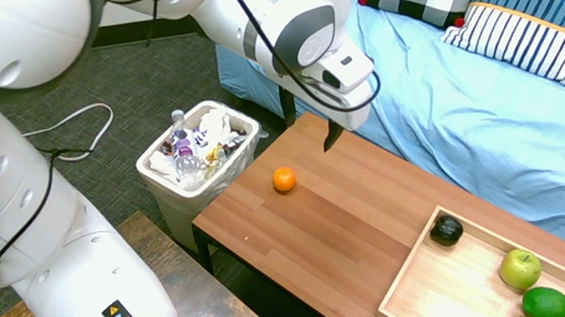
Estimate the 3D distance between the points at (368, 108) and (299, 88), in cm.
12.1
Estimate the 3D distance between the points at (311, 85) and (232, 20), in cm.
20.0
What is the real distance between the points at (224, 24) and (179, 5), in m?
0.215
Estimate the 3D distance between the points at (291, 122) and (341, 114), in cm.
15.4
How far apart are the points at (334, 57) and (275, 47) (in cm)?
13.8
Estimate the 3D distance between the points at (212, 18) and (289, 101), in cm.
26.5
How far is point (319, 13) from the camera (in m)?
0.603
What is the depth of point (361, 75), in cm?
69.9
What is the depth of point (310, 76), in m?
0.745
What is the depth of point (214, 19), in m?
0.636
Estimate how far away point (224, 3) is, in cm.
62.5
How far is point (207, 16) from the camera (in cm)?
63.5
